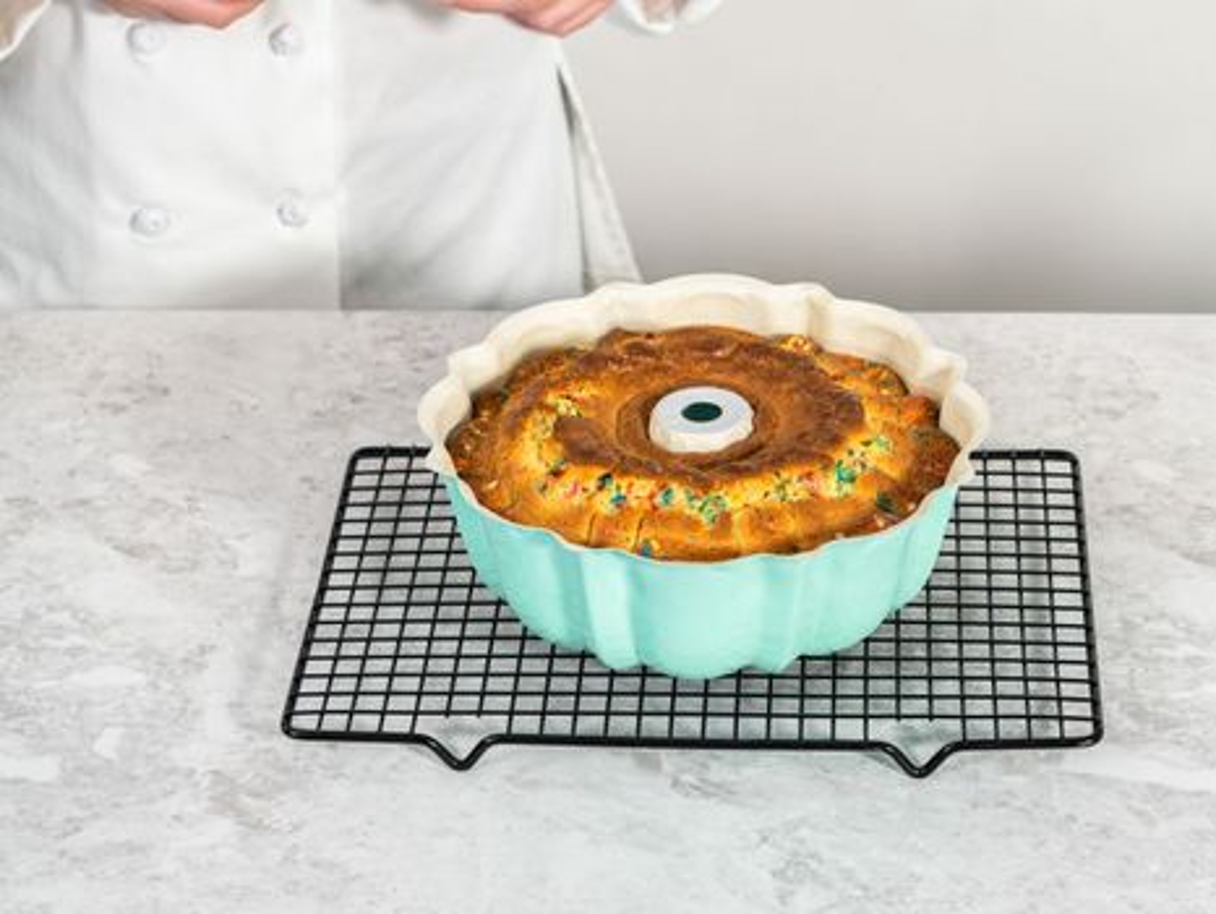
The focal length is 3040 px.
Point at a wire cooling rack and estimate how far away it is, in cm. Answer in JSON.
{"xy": [854, 698], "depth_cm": 142.3}
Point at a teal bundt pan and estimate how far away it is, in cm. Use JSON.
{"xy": [708, 591], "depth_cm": 136.5}
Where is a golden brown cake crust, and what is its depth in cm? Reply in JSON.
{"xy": [721, 494], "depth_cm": 138.7}
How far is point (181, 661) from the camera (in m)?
1.473
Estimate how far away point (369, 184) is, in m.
1.822
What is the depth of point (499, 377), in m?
1.526
